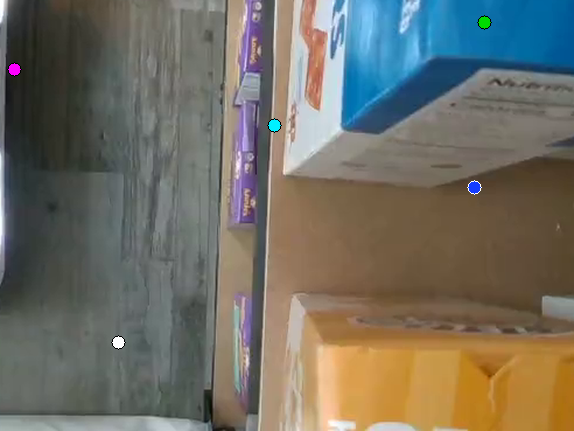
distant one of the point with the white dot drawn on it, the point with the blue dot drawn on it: point with the white dot drawn on it
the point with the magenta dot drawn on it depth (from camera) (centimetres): 102.7
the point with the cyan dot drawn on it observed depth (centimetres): 33.5
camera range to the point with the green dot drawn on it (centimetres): 12.2
